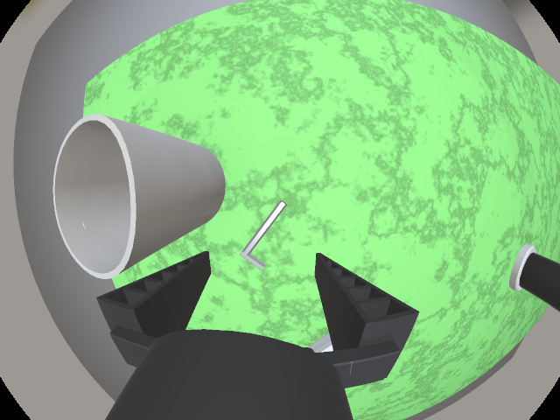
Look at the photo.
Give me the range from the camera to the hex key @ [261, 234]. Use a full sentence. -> The hex key @ [261, 234] lies at roughly 173 mm from the camera.
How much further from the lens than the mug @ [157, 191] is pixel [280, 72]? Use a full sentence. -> The depth gap between the mug @ [157, 191] and the farther pixel [280, 72] is 81 mm.
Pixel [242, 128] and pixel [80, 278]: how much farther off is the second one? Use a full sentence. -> In this image, pixel [80, 278] is behind pixel [242, 128] by roughly 1104 mm.
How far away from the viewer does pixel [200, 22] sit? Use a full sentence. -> Seen from the camera, pixel [200, 22] lies at a depth of 146 mm.
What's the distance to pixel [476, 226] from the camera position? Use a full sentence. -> The distance from the camera to pixel [476, 226] is 168 mm.
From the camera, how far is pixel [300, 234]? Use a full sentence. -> From the viewpoint of this photo, pixel [300, 234] is 178 mm away.
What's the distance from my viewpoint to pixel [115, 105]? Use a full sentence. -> The distance between the lens and pixel [115, 105] is 164 mm.
